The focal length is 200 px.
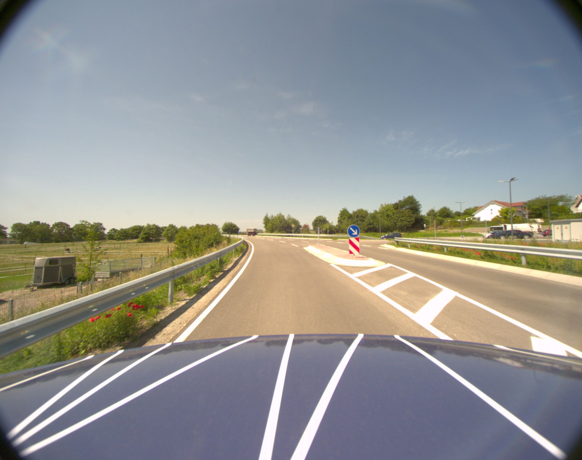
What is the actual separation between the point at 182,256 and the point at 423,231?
74.2 meters

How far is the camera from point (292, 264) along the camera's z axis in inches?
381

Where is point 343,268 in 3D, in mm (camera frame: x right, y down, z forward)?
(2161, 1509, 8593)

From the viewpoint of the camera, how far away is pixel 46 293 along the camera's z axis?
16.7 meters

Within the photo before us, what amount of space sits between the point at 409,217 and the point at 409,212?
67.6 inches

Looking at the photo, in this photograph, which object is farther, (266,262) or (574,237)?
(574,237)

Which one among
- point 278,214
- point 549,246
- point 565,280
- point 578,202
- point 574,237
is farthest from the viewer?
point 578,202

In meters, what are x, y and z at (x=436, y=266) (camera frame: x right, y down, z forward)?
(6.50, 1.51, 9.21)

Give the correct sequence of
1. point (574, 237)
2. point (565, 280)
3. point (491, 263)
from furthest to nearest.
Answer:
point (574, 237) → point (491, 263) → point (565, 280)

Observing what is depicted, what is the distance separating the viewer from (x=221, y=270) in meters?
7.94

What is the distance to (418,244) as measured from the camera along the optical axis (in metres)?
14.4

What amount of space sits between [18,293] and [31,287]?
0.87 metres

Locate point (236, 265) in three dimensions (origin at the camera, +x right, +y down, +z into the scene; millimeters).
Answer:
(-2723, 1628, 10076)

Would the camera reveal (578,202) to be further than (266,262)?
Yes

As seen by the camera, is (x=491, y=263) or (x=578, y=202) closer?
(x=491, y=263)

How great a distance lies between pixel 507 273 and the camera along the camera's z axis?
7.57 m

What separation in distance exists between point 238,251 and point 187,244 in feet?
47.3

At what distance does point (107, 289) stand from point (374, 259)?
14220 mm

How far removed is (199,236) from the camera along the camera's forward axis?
91.0 ft

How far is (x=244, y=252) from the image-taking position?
15507 mm

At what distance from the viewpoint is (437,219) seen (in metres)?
80.0

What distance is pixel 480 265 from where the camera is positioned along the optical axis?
880cm

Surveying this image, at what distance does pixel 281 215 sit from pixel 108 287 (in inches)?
2207
